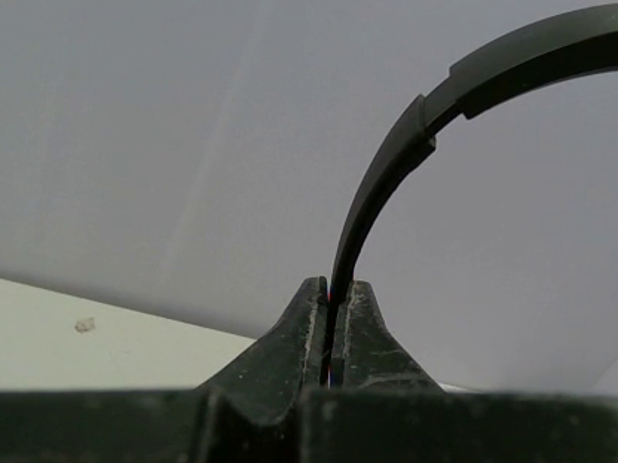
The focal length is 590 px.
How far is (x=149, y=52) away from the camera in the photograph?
687 mm

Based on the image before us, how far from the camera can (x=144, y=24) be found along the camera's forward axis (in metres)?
0.669

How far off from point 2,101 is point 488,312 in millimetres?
758

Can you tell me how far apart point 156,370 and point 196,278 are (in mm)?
142

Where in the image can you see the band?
[566, 37]

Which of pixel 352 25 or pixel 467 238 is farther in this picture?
pixel 467 238

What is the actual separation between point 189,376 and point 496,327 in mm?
510

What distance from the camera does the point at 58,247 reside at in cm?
83.6

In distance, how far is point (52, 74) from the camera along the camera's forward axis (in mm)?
695

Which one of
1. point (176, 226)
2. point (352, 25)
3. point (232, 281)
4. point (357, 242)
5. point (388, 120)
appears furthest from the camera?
point (232, 281)

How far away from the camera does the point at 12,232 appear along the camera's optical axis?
0.817 meters

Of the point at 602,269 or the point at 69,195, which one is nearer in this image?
the point at 69,195

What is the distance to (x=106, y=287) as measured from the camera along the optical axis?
882 mm

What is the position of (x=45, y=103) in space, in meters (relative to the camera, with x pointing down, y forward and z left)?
(-0.152, 0.715, 0.310)

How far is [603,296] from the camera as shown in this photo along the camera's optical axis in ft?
3.114

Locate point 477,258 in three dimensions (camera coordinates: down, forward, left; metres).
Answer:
(0.043, 0.889, -0.263)

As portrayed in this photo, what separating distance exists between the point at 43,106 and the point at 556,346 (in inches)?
35.03

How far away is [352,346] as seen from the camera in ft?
0.322
